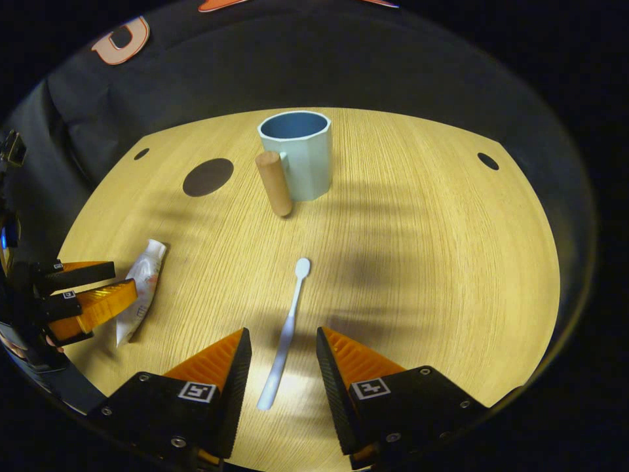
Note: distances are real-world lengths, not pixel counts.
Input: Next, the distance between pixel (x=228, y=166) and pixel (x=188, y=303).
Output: 0.239 metres.
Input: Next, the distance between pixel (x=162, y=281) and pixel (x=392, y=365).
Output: 0.254 metres.
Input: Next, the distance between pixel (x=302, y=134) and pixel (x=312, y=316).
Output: 0.235 metres.
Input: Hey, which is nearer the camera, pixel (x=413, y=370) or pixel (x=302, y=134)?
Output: Pixel (x=413, y=370).
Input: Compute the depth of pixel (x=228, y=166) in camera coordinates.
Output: 0.298 metres.
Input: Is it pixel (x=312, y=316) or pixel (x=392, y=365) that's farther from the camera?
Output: Pixel (x=312, y=316).
